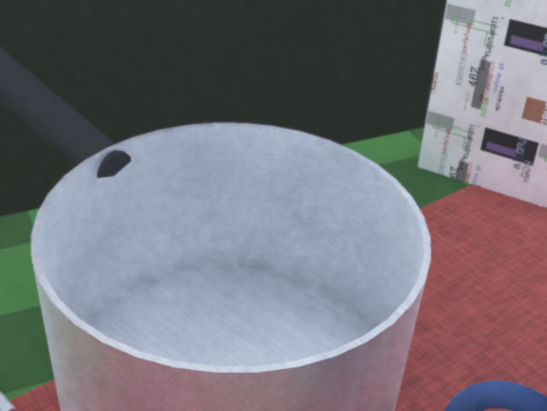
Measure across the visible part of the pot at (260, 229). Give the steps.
Actual span ≈ 16.9 cm
Opposite edges: (32, 229), (426, 229)
Apparent span = 426 - 32 = 394 px
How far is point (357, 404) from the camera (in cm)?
34.5
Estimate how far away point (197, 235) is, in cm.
47.6
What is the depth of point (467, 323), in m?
0.470
